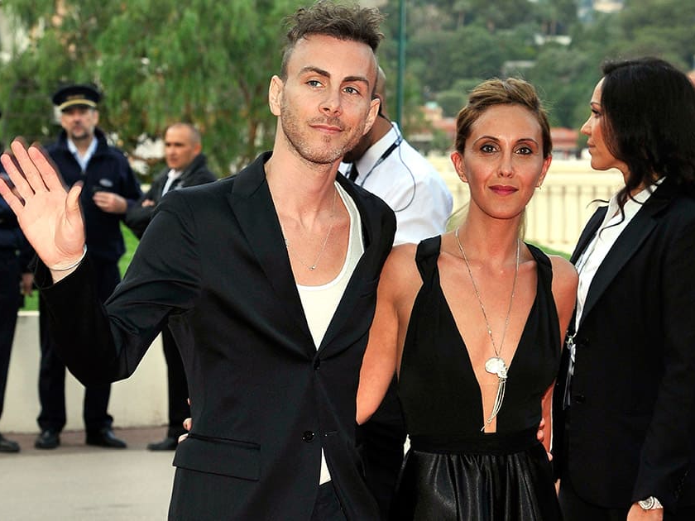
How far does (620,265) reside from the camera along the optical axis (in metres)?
3.83

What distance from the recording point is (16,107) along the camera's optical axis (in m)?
28.7

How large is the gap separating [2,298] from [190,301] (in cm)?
571

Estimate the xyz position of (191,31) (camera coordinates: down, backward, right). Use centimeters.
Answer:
(-432, -2462, -294)

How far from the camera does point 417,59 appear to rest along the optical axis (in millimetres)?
61268

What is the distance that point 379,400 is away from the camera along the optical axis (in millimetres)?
3542

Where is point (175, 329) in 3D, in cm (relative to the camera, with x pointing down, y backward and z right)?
(17, -318, -42)

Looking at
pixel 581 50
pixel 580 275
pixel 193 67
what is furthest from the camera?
pixel 581 50

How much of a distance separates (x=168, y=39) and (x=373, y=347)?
2182 centimetres

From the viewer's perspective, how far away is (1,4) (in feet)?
91.7

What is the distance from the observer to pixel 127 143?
2828 cm

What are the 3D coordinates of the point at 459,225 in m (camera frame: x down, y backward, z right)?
(-0.10, -3.91, 0.33)

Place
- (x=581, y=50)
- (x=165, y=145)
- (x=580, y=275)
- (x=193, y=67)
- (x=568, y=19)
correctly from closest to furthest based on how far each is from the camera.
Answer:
(x=580, y=275), (x=165, y=145), (x=193, y=67), (x=581, y=50), (x=568, y=19)

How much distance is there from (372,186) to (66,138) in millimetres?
4099

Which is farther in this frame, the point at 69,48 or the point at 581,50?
the point at 581,50

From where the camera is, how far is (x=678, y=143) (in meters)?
3.90

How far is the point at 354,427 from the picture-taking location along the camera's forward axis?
10.7 ft

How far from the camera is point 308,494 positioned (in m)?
3.10

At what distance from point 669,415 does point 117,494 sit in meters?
4.41

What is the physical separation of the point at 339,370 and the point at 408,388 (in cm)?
52

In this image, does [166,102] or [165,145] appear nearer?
[165,145]

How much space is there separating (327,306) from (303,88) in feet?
1.82

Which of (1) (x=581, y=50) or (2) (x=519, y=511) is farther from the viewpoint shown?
(1) (x=581, y=50)
